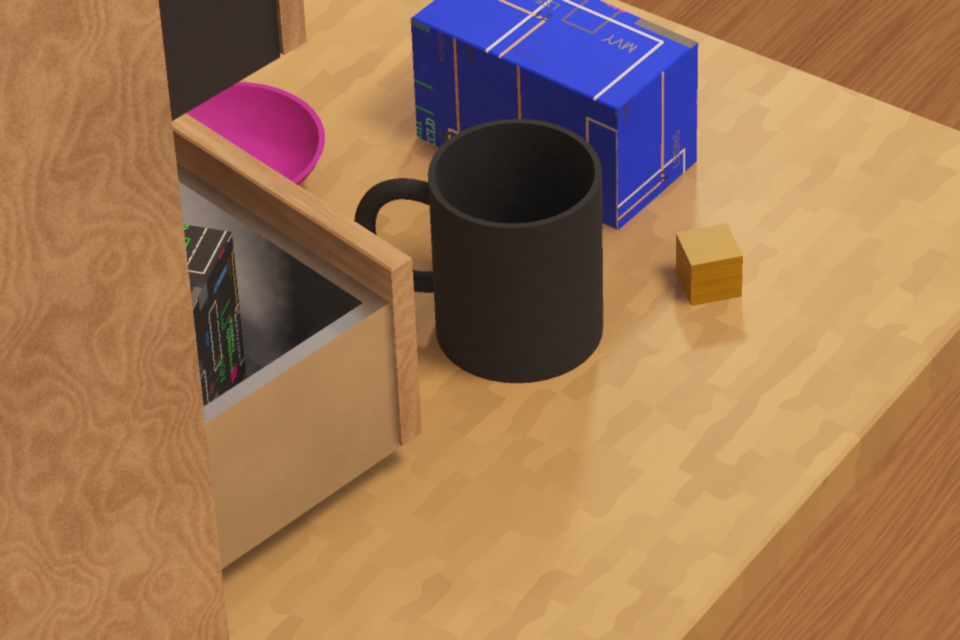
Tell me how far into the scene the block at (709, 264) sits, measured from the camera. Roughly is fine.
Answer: ~1.6 m.
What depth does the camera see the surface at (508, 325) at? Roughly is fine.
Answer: ~1.6 m.
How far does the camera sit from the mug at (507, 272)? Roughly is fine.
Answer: ~1.6 m.
